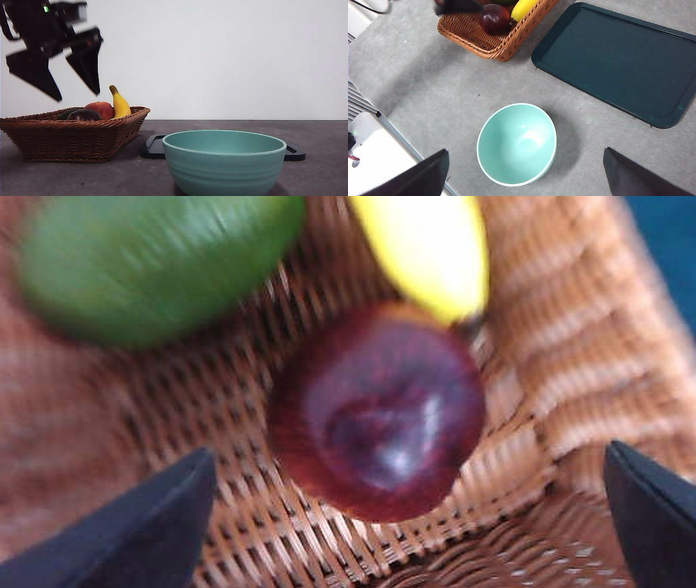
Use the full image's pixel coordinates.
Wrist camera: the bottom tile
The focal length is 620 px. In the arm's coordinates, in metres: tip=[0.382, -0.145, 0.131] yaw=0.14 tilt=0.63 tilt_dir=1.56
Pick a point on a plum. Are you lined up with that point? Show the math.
Plum: pixel (378, 413)
Spot straight below the gripper: (401, 466)
Error right in the picture: about -0.006 m
Error up in the picture: about 0.013 m
Picture right, in the arm's axes = (cos(yaw), sin(yaw)) = (cos(0.14), sin(0.14)) = (0.990, 0.140)
Picture up, in the arm's axes = (-sin(yaw), cos(yaw)) = (-0.140, 0.990)
Move = error right * picture right + error up * picture up = -0.006 * (0.990, 0.140) + 0.013 * (-0.140, 0.990) = (-0.008, 0.012) m
New position = tip + move = (0.382, -0.145) + (-0.008, 0.012) = (0.374, -0.133) m
Length of the move = sqrt((-0.008)^2 + 0.012^2) = 0.014 m
Lined up (within 0.02 m)? 0.014 < 0.02, so yes
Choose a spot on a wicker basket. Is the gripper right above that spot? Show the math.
Wicker basket: pixel (565, 328)
Spot straight below the gripper: (401, 466)
Error right in the picture: about 0.056 m
Error up in the picture: about 0.044 m
Picture right, in the arm's axes = (cos(yaw), sin(yaw)) = (cos(0.14), sin(0.14)) = (0.990, 0.140)
Picture up, in the arm's axes = (-sin(yaw), cos(yaw)) = (-0.140, 0.990)
Move = error right * picture right + error up * picture up = 0.056 * (0.990, 0.140) + 0.044 * (-0.140, 0.990) = (0.049, 0.051) m
New position = tip + move = (0.382, -0.145) + (0.049, 0.051) = (0.431, -0.094) m
Length of the move = sqrt(0.049^2 + 0.051^2) = 0.071 m
Lined up (within 0.02 m)? 0.071 >= 0.02, so no
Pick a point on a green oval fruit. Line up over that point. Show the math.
Green oval fruit: pixel (159, 237)
Spot straight below the gripper: (401, 466)
Error right in the picture: about -0.065 m
Error up in the picture: about 0.060 m
Picture right, in the arm's axes = (cos(yaw), sin(yaw)) = (cos(0.14), sin(0.14)) = (0.990, 0.140)
Picture up, in the arm's axes = (-sin(yaw), cos(yaw)) = (-0.140, 0.990)
Move = error right * picture right + error up * picture up = -0.065 * (0.990, 0.140) + 0.060 * (-0.140, 0.990) = (-0.073, 0.050) m
New position = tip + move = (0.382, -0.145) + (-0.073, 0.050) = (0.309, -0.095) m
Length of the move = sqrt((-0.073)^2 + 0.050^2) = 0.088 m
Already lined up (within 0.02 m)? 0.088 >= 0.02, so no
